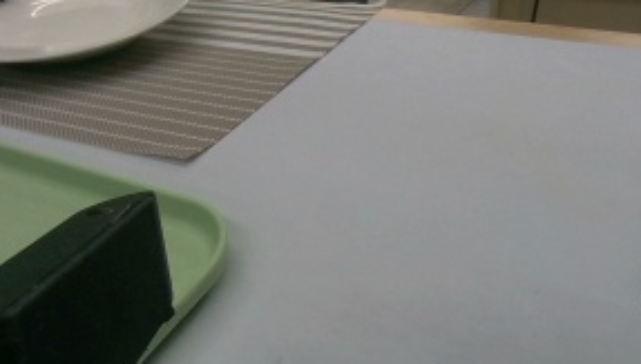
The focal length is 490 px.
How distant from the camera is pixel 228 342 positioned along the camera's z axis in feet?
0.548

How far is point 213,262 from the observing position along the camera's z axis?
0.587 ft

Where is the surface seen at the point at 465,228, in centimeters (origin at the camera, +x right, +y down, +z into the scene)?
(6.2, 2.0, 20.1)

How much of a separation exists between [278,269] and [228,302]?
0.023 metres

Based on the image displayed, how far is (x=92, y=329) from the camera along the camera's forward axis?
0.070 m

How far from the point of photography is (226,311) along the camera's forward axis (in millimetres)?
178

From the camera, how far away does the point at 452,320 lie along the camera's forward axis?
16.3cm

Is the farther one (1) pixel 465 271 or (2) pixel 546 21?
(2) pixel 546 21

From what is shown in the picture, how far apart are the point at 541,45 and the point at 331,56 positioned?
0.160 meters

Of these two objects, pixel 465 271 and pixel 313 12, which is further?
pixel 313 12

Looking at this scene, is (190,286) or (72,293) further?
(190,286)

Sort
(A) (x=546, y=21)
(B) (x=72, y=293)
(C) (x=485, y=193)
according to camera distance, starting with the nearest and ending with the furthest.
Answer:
(B) (x=72, y=293), (C) (x=485, y=193), (A) (x=546, y=21)

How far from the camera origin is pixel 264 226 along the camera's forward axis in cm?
21.6

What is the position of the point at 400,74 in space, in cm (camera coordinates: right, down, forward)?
(5.6, -7.4, 33.7)

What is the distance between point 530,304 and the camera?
0.536ft

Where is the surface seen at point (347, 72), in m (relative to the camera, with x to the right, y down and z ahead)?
(0.020, -0.076, 0.346)

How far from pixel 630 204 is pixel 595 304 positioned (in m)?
0.068

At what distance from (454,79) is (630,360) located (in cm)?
22.2

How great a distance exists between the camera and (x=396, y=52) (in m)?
0.371

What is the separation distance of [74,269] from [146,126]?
25.0 centimetres

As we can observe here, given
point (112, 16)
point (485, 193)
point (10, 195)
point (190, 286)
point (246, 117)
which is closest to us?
point (190, 286)

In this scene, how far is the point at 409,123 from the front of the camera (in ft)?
0.917

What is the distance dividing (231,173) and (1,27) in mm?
301
